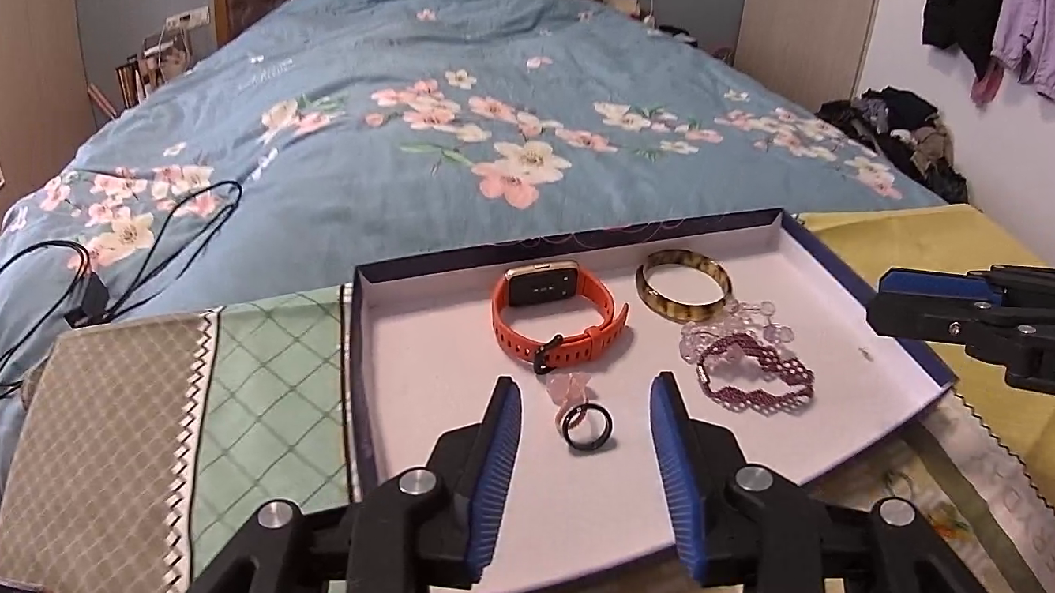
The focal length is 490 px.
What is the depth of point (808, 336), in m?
0.279
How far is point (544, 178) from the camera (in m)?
0.540
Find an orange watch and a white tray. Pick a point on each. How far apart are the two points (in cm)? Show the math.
Orange watch: at (550, 281), depth ≈ 27.1 cm
White tray: at (427, 353), depth ≈ 24.3 cm
Offset in the image plane ≈ 7.3 cm
Depth offset = 27.1 − 24.3 = 2.8 cm
Straight-line distance = √(offset in the image plane² + depth offset²) = √(7.3² + 2.8²) = 7.8 cm
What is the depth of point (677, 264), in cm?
32.5
